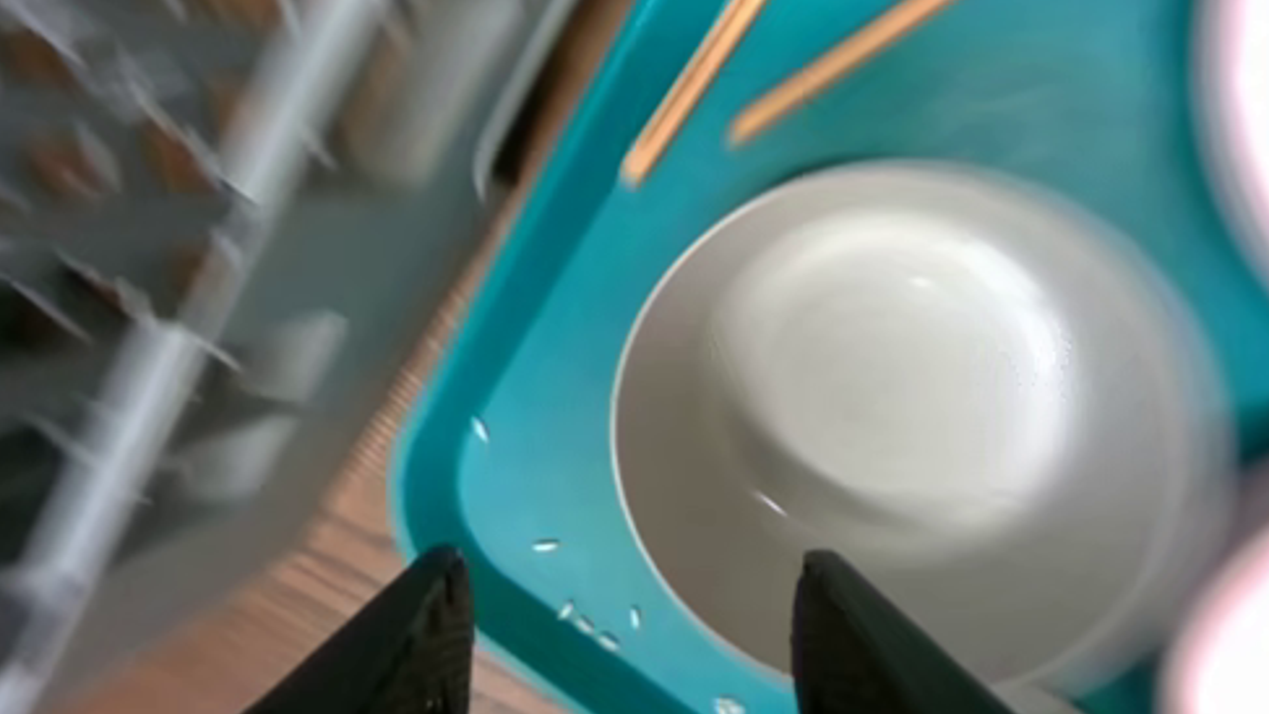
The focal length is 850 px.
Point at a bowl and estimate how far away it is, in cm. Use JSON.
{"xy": [915, 392], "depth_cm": 21.4}
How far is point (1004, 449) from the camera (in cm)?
21.0
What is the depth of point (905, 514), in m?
0.221
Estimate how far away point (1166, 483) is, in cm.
17.5
